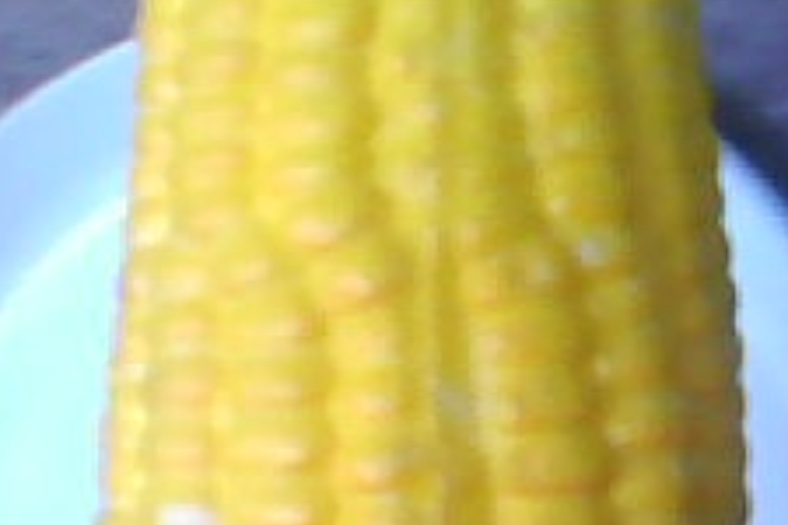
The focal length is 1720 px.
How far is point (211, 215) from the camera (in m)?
0.10
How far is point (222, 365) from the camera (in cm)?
9.8
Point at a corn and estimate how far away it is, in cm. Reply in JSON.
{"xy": [425, 516], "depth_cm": 9.3}
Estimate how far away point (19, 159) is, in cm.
26.8
